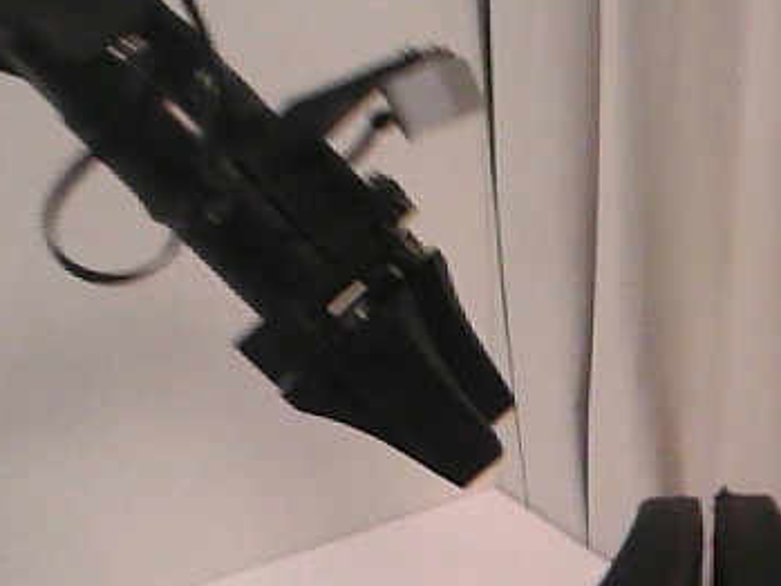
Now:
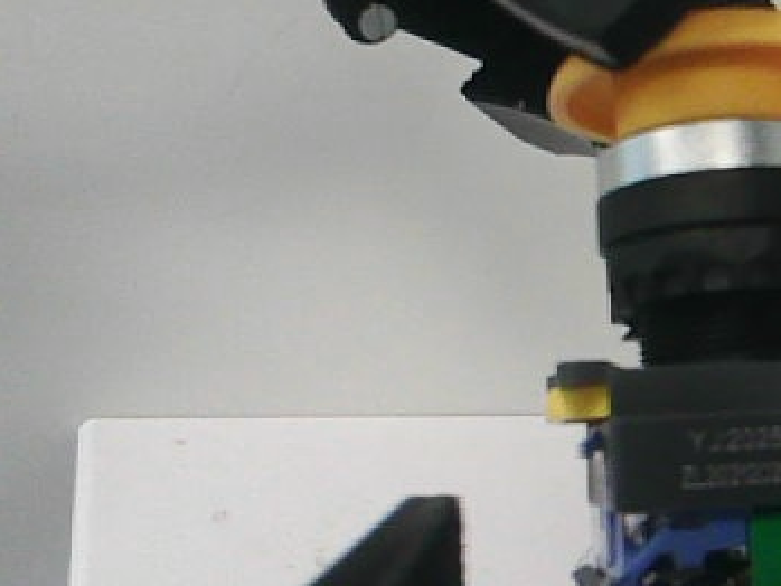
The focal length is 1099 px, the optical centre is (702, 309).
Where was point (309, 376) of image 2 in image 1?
[157, 554]
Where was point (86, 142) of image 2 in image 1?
out of view
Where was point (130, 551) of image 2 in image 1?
out of view
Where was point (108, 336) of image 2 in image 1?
out of view
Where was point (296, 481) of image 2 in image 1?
out of view
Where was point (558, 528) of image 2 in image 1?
out of view
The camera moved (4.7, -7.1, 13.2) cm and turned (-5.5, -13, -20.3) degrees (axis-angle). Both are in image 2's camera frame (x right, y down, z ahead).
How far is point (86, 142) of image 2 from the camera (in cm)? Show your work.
Same point in image 1: out of view, so can't triangulate
Depth ≈ 70.1 cm
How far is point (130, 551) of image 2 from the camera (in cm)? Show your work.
Same point in image 1: out of view, so can't triangulate
Depth ≈ 71.3 cm
